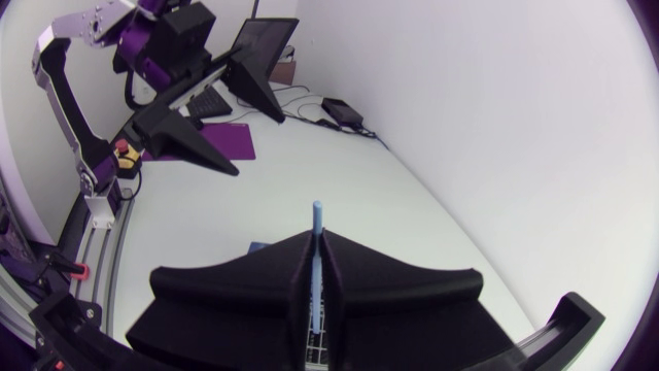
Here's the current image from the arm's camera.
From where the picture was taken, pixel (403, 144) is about 0.897 m away.
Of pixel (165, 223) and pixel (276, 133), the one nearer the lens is pixel (165, 223).
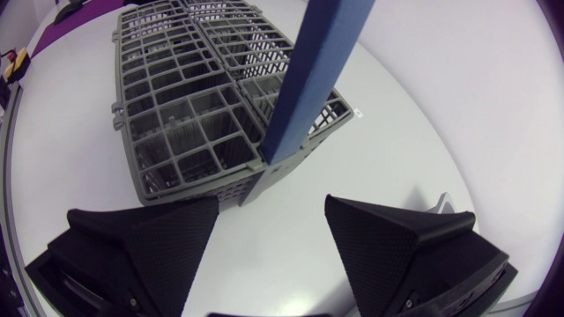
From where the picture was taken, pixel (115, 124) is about 0.089 m away.
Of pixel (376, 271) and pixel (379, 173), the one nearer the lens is pixel (376, 271).
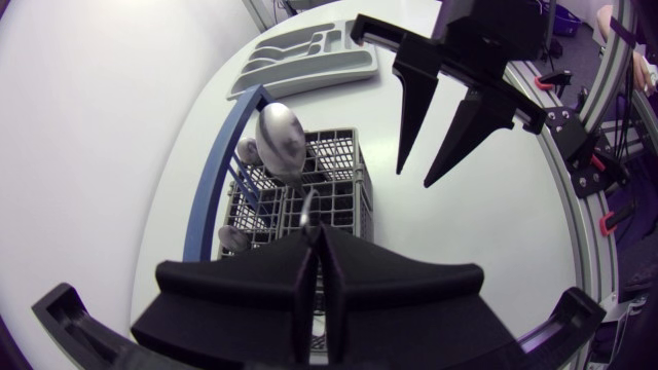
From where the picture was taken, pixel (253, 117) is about 0.526 m away.
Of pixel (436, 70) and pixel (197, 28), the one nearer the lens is pixel (436, 70).
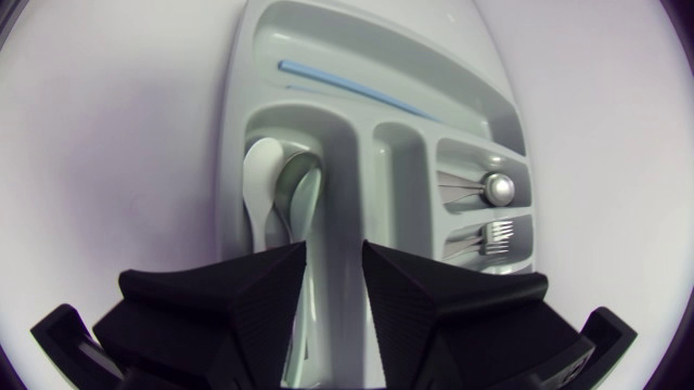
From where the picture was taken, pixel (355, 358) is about 0.114 m away.
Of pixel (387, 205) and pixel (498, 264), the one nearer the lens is pixel (387, 205).
